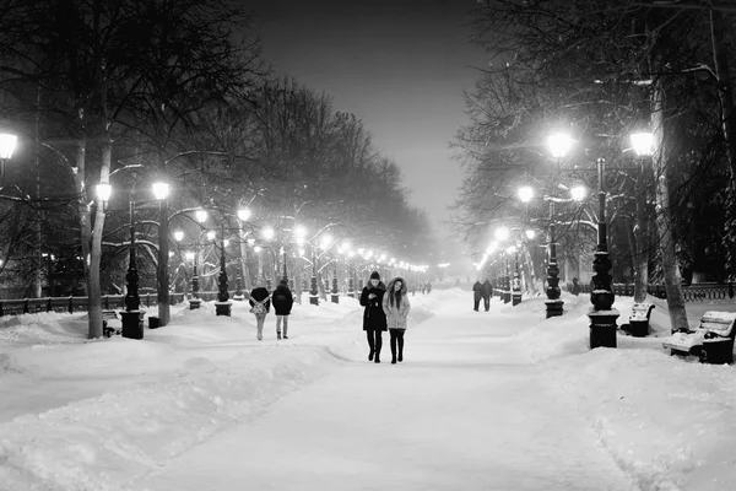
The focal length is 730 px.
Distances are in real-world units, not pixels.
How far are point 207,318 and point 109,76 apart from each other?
32.0 ft

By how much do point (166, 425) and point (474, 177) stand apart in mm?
34545

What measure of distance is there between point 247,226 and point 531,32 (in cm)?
1877

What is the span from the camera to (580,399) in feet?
32.2

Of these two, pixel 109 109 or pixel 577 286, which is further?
pixel 577 286

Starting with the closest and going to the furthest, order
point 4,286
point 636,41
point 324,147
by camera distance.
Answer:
point 636,41 < point 324,147 < point 4,286

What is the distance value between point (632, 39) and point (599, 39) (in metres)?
5.69

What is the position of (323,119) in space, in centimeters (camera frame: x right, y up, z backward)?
(-302, 848, -4925)

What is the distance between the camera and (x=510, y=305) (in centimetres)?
4806

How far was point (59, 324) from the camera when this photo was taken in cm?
2572

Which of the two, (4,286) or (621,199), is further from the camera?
(4,286)

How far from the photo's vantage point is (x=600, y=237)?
52.1 ft

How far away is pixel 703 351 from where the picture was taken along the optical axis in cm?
1297

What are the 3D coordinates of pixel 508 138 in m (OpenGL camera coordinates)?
(6.03, 4.61, -31.33)

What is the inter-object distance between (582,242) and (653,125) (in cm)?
1703

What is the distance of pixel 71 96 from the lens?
2194 cm

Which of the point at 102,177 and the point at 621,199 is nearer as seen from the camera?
the point at 102,177

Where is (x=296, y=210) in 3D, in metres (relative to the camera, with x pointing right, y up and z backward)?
(-4.34, 2.12, -44.19)

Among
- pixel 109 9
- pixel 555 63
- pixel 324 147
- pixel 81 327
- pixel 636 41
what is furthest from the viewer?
pixel 324 147

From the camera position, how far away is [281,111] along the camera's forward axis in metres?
46.8

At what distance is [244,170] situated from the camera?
3816 centimetres

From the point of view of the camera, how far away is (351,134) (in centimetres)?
5888

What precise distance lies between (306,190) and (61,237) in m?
14.4
